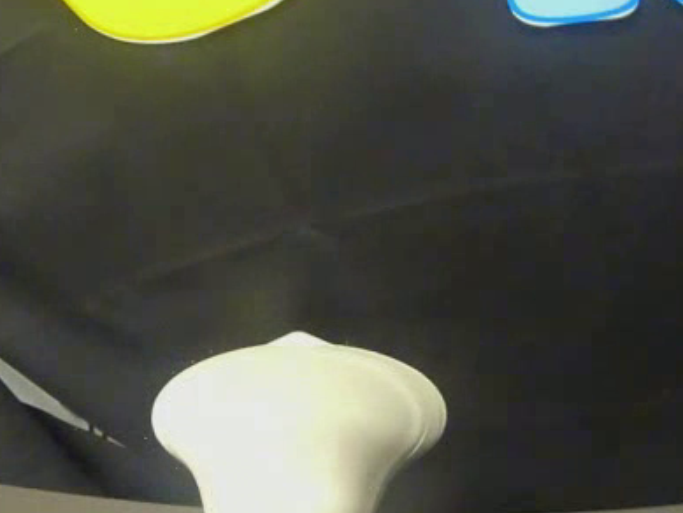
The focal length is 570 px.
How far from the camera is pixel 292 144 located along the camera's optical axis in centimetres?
56.1

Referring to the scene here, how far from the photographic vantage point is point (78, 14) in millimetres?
475

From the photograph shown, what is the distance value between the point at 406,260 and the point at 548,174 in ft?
0.596

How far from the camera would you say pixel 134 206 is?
2.019ft

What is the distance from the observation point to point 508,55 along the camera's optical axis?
47.4 centimetres

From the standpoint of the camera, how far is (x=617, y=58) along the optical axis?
45.4cm

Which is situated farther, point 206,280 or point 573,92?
point 206,280

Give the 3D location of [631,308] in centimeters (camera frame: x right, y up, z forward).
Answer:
(32.2, -4.8, 58.3)

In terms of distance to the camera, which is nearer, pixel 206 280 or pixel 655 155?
pixel 655 155

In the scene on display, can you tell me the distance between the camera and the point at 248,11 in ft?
1.555

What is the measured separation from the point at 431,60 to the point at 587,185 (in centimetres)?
19.9

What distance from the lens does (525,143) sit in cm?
52.4

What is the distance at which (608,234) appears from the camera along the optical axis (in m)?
0.550

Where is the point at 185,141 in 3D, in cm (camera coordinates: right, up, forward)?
(-15.3, 14.0, 56.5)

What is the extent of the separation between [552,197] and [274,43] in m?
0.306

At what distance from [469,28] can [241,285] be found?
0.406 m

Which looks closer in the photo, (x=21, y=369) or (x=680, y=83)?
(x=680, y=83)

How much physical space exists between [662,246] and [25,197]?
2.321 ft

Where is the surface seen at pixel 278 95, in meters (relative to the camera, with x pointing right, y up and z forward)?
(-0.055, 0.178, 0.529)

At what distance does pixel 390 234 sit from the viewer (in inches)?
23.57

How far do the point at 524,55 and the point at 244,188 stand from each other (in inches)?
12.48
